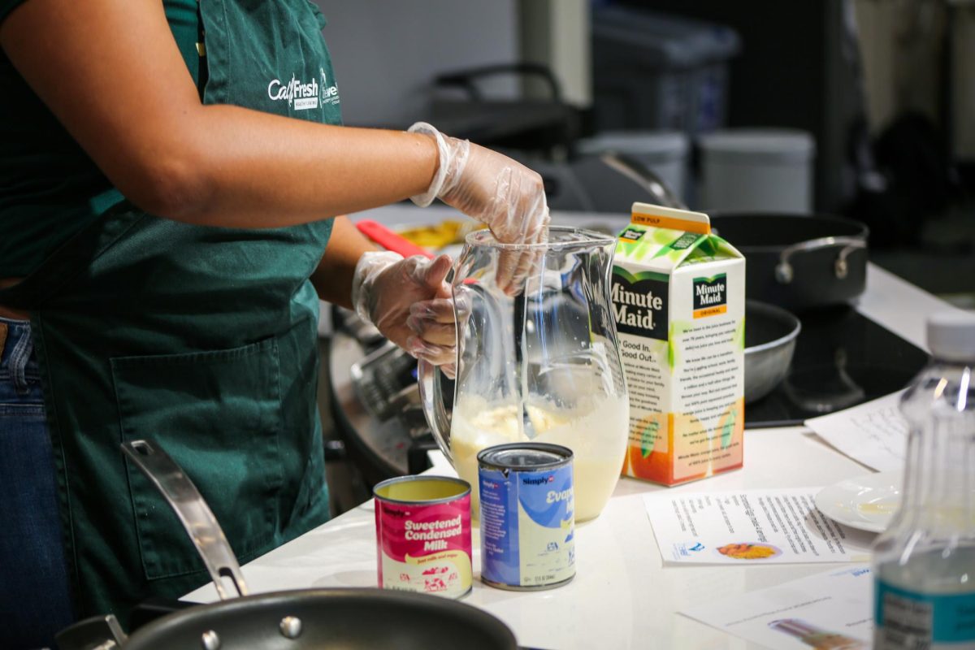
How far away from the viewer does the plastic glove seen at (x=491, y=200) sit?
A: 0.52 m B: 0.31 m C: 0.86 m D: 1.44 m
D: 1.44 m
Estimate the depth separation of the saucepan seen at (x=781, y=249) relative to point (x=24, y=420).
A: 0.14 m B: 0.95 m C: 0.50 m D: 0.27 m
C: 0.50 m
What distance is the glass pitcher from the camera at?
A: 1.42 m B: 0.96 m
A: 1.42 m
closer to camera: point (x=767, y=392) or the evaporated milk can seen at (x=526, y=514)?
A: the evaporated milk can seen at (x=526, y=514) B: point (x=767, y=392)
A: the evaporated milk can seen at (x=526, y=514)
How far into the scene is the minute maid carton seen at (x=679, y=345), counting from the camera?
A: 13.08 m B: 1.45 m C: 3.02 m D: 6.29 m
B: 1.45 m
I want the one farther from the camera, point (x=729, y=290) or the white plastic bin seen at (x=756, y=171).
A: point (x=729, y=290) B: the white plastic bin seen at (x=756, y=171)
B: the white plastic bin seen at (x=756, y=171)
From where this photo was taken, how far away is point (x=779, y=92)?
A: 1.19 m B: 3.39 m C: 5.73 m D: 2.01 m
C: 5.73 m
